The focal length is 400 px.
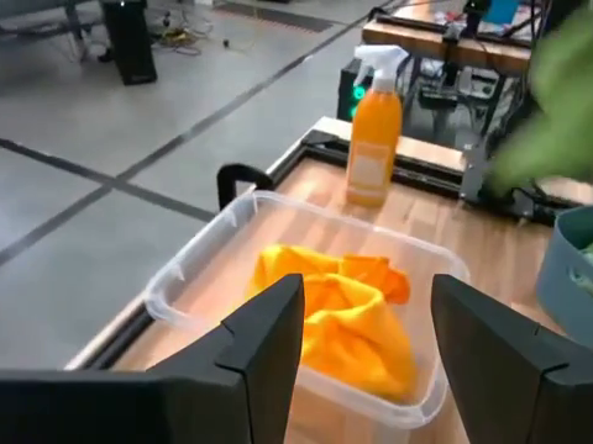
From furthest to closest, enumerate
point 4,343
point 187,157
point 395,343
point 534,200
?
1. point 187,157
2. point 4,343
3. point 534,200
4. point 395,343

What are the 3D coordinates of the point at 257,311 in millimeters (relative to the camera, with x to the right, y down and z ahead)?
(-8, 18, 81)

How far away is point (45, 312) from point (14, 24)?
280.4 centimetres

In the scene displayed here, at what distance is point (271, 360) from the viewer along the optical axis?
0.070 meters

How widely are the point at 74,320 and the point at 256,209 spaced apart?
136.4cm

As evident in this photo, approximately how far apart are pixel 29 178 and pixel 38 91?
1.206m

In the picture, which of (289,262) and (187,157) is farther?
(187,157)

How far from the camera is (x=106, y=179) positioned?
2.258 m

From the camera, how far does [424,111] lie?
2.677 meters

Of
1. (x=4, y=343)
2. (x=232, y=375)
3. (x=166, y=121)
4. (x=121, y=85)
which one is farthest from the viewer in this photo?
(x=121, y=85)

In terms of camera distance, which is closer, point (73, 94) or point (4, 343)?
point (4, 343)

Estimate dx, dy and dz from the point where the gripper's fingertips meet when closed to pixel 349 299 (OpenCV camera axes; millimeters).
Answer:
(30, 54, 273)

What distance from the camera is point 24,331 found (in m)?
1.491

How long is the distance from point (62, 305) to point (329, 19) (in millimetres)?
4530

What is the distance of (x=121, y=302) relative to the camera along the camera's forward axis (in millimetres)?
1590

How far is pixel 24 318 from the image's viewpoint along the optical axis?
1534 millimetres

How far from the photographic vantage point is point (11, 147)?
2492 mm

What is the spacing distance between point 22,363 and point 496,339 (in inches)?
65.92

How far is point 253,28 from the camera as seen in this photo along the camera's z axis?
444.8cm

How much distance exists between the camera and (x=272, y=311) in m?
0.080

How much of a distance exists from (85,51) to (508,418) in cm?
433.1

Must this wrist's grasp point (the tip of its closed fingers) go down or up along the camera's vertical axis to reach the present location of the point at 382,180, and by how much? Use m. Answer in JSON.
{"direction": "up", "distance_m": 0.088}

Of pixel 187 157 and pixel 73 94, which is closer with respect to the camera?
pixel 187 157

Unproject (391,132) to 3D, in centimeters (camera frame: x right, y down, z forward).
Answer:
(14.6, -13.7, 60.3)

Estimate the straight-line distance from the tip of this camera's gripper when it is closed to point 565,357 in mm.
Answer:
53

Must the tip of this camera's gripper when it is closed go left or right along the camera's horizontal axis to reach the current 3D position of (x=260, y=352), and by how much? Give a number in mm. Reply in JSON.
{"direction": "left", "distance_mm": 27}

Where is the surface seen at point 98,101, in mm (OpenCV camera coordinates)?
(-1413, -864, 3016)
